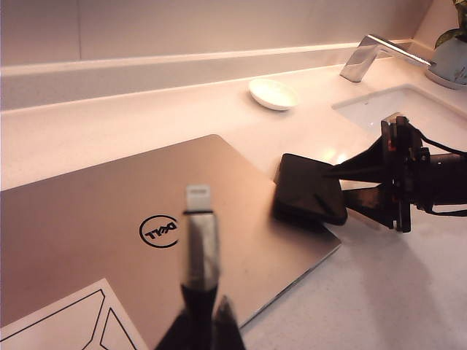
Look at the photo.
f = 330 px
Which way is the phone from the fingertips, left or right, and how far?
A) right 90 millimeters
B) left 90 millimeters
A)
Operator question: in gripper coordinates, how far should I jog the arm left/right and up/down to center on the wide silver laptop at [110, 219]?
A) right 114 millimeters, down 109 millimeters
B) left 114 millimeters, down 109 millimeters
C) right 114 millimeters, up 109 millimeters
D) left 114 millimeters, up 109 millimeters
B)
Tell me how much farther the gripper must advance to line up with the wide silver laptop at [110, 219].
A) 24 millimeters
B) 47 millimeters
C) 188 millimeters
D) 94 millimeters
C)
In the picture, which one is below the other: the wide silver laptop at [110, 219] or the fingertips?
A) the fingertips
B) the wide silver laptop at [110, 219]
A)
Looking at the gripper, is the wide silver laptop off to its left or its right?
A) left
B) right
A)
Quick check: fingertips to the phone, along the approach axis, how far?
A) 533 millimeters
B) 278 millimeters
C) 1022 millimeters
B)
